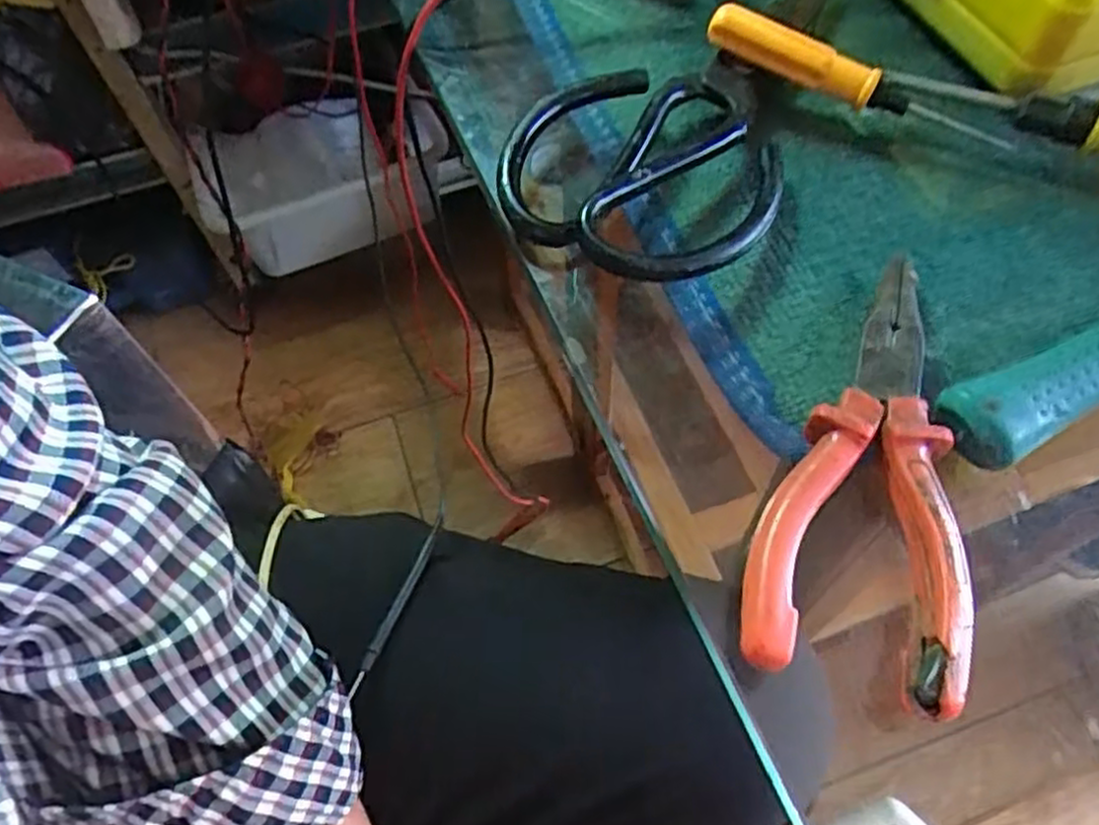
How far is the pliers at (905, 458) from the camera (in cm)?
20.7
